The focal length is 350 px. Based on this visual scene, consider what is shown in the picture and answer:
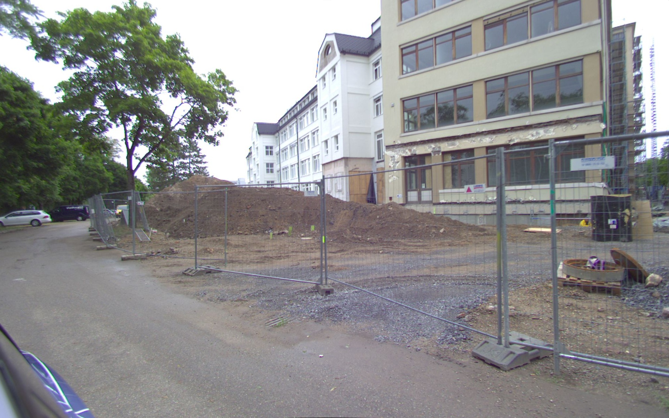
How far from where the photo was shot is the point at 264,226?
55.0 feet

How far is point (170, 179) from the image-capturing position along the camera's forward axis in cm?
7381

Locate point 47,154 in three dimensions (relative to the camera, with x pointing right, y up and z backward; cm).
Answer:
(-2010, 366, -2478)

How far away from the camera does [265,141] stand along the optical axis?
79.8 meters

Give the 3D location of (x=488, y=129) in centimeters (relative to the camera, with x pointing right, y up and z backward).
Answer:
(1006, 480, -2199)

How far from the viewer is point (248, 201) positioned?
18.4 metres

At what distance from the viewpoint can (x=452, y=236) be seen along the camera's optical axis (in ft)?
44.8

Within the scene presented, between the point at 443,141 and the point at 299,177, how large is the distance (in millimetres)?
42191

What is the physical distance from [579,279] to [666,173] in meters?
98.0

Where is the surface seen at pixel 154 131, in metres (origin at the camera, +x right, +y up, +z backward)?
(-9.55, 4.05, -19.03)

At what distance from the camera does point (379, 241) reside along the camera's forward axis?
12675 mm

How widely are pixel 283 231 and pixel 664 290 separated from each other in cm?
1372

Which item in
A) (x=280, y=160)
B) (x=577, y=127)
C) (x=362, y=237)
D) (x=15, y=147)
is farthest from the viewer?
(x=280, y=160)

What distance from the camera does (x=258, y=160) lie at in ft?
259

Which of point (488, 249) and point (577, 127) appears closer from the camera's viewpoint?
point (488, 249)

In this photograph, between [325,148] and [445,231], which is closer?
[445,231]

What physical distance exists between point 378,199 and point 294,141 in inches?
1248

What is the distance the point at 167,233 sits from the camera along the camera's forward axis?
18699mm

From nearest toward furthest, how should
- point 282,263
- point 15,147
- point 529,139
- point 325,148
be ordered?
point 282,263 < point 529,139 < point 15,147 < point 325,148

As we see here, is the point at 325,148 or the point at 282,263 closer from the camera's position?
the point at 282,263

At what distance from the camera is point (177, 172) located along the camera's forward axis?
74894 millimetres

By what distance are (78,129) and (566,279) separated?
62.3 ft

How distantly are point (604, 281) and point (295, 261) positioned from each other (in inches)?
267
